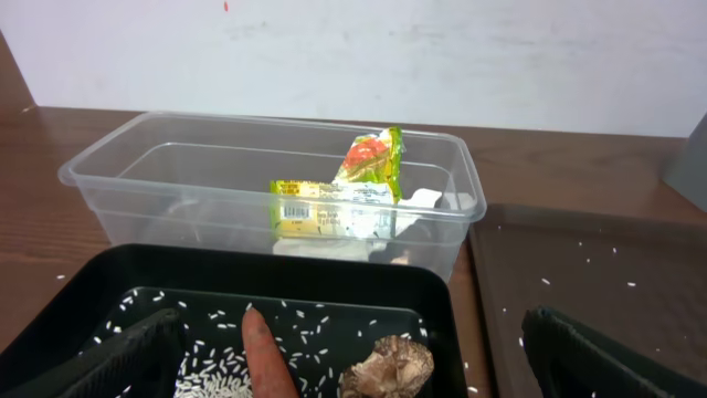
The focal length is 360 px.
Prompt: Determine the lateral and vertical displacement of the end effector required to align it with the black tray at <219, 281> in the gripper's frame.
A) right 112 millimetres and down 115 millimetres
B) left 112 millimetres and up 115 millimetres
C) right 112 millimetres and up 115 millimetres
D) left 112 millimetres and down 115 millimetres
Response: D

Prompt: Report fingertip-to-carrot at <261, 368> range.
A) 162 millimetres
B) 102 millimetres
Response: A

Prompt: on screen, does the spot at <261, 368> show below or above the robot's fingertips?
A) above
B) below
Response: B

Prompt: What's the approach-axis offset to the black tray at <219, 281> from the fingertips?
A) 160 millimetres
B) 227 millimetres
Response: A

